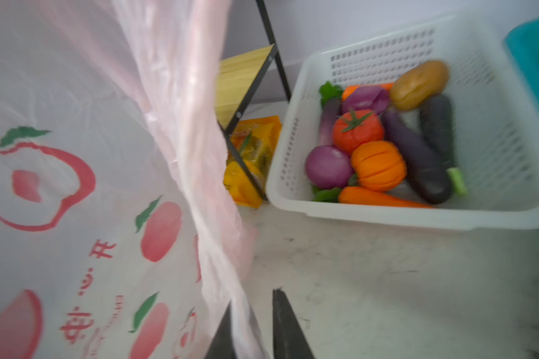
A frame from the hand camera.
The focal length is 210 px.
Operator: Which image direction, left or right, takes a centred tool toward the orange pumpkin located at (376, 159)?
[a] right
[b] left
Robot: a
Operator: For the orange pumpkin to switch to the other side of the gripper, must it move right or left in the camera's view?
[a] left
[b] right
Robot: a
